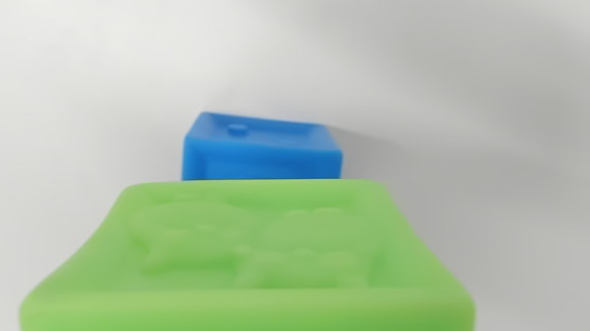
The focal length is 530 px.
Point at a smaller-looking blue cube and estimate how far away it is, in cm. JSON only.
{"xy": [227, 146], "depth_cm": 17.9}
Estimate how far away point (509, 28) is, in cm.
21.7
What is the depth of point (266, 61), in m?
0.221
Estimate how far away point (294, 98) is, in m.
0.225
